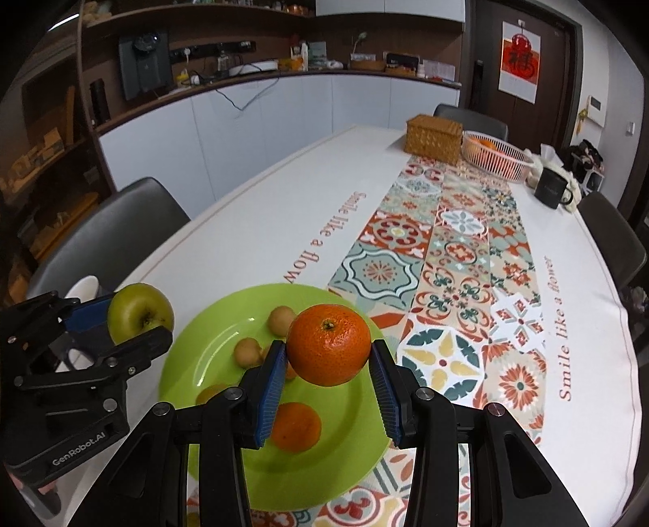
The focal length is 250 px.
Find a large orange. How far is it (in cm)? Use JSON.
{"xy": [329, 345], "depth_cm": 10.7}
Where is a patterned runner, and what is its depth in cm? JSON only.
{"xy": [454, 264], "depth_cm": 31.3}
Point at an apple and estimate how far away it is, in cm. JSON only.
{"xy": [140, 313], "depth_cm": 12.1}
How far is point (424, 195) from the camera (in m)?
0.45
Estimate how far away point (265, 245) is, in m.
0.35
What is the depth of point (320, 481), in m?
0.14
